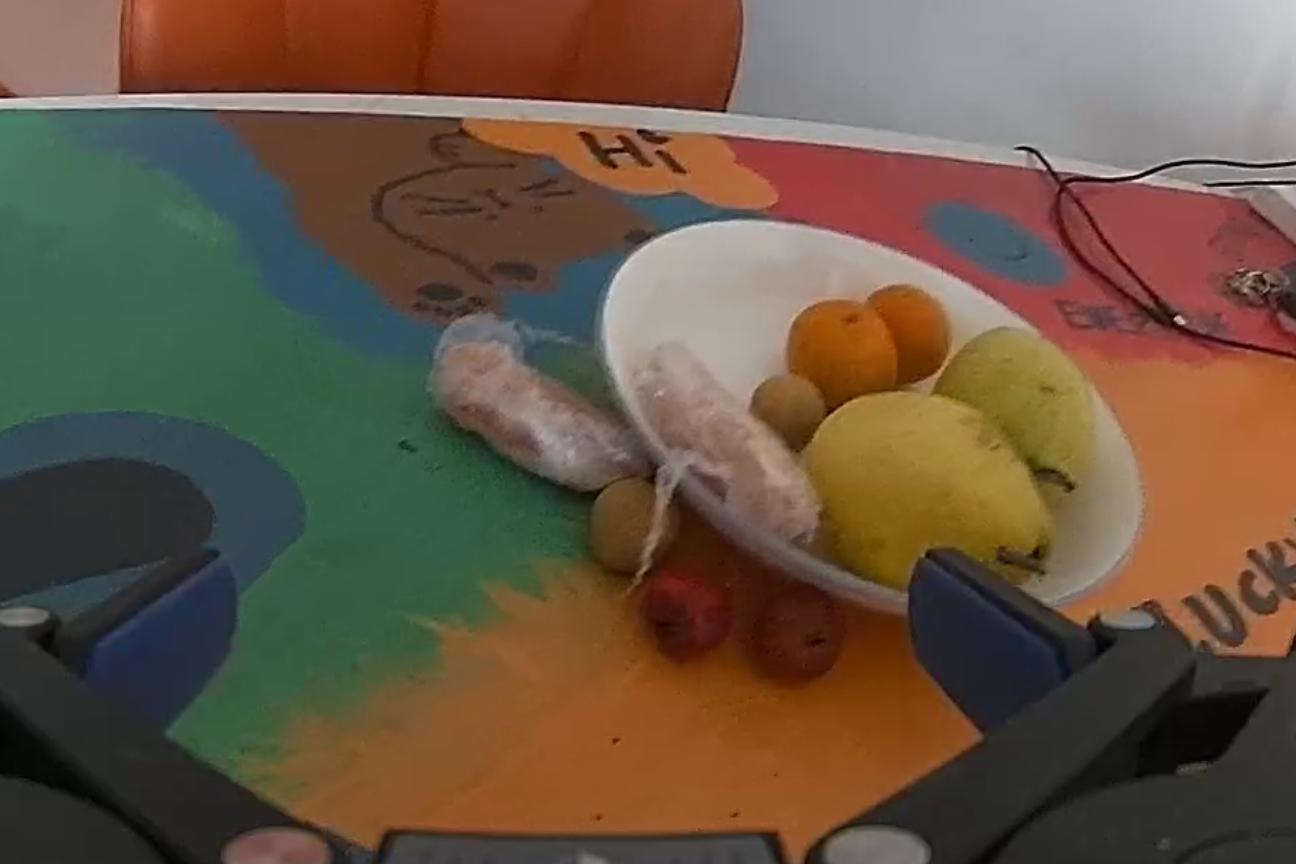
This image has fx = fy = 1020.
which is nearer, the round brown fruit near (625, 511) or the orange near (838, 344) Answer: The round brown fruit.
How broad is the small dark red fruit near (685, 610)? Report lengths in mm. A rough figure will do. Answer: 25 mm.
